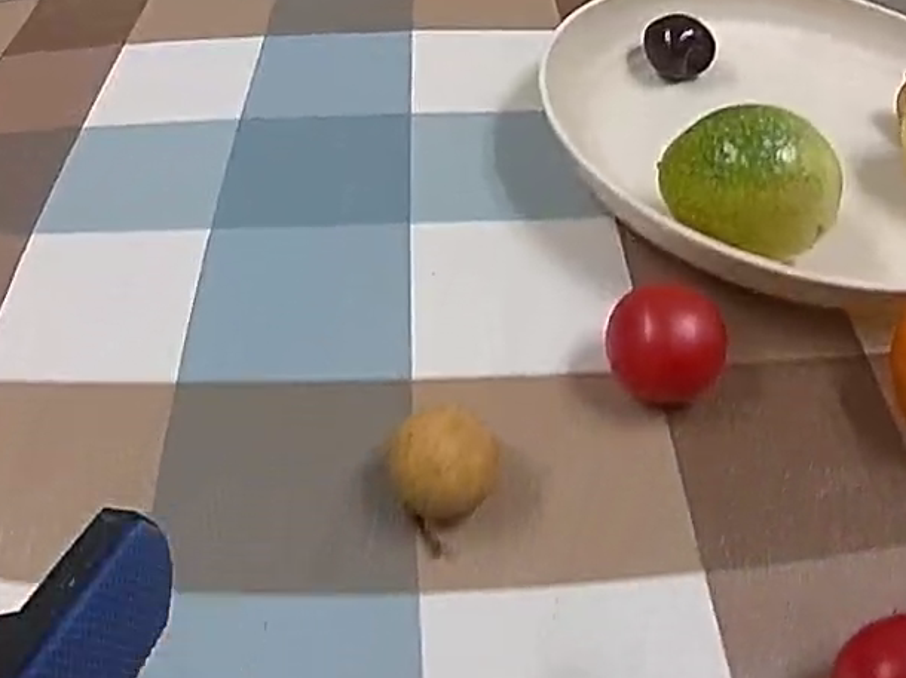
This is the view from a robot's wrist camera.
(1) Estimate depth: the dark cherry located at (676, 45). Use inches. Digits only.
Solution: 13.5
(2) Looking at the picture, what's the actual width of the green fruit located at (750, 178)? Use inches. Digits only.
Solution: 2.0
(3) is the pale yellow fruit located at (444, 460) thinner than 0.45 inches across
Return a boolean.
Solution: false
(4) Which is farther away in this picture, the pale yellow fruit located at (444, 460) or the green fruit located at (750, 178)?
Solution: green fruit
